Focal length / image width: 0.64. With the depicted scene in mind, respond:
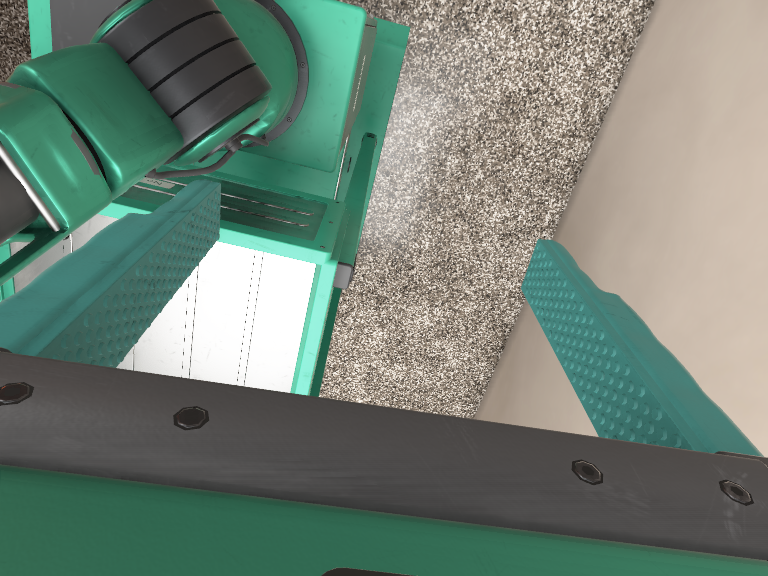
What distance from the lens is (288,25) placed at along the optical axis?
22.37 inches

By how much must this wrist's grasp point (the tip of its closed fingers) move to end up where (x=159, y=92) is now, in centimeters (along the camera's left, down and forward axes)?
(17.9, -13.7, 19.7)

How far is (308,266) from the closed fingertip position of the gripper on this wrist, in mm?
485

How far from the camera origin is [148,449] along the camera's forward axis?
6.4 centimetres

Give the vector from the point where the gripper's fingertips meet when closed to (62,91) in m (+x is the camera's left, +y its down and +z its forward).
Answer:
(0.213, -0.111, 0.129)

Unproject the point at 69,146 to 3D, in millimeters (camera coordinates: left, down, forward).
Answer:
(209, -94, 332)

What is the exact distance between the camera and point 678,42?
1.108m

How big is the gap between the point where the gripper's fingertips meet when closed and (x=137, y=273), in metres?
0.100

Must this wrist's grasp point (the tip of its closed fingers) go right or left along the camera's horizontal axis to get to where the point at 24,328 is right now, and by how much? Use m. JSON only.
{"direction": "left", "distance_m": 0.067}

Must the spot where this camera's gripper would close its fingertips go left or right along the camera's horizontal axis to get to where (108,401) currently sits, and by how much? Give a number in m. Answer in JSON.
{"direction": "left", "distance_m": 0.036}

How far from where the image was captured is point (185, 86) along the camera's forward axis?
40.4 cm

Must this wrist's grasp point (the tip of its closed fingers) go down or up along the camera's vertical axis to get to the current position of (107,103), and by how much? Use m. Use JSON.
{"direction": "up", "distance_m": 0.112}

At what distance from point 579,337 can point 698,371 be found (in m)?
0.824

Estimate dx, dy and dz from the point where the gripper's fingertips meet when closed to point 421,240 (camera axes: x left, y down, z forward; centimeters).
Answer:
(-11.9, -12.8, 135.8)

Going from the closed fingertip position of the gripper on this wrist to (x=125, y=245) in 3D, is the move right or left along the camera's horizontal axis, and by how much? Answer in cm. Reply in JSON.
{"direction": "left", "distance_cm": 6.7}

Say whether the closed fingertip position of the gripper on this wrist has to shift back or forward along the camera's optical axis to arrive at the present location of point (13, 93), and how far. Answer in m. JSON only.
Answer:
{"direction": "forward", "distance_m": 0.115}

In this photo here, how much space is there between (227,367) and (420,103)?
942 millimetres

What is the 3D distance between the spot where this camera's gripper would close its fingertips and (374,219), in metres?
1.343

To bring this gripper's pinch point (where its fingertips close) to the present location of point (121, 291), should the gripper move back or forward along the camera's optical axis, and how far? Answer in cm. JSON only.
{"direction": "back", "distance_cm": 8.4}
